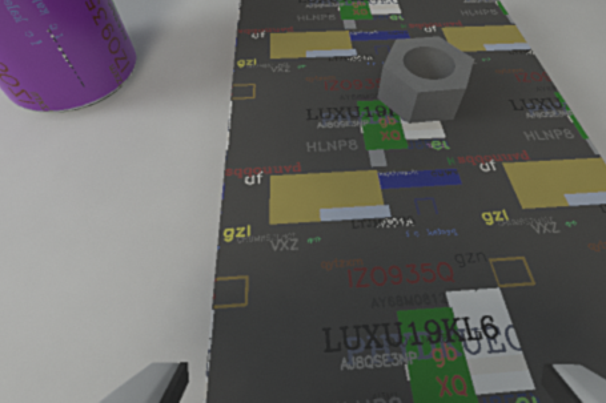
- Estimate the sideways and vertical offset of the nut from the gripper's line of sight. Use a full sentence.
- In the wrist camera view, aligning the jaws with the nut takes a move of 3.2 centimetres right and 6.5 centimetres up.
- How much should the hand move in the plane normal to the approach direction to point right at the book? Use a full sentence.
- In the plane perpendicular to the gripper's axis, the tool must move to align with the book by 3.2 centimetres right and 1.4 centimetres up.
- Must the end effector translate rightward to align with the can? Return a boolean.
- False
